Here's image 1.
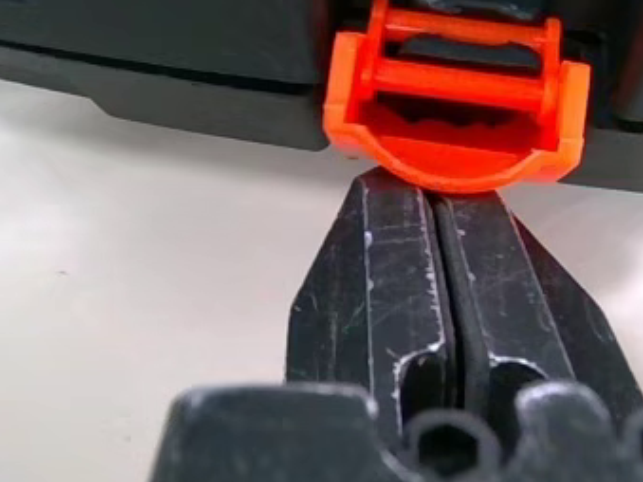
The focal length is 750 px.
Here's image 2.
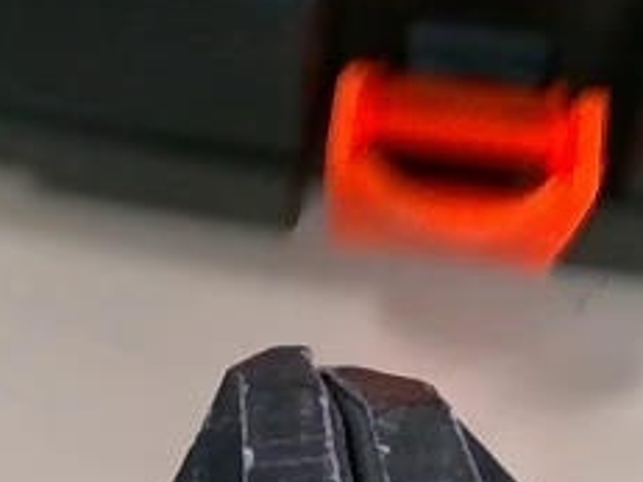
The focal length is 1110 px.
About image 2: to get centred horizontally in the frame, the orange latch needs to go left.
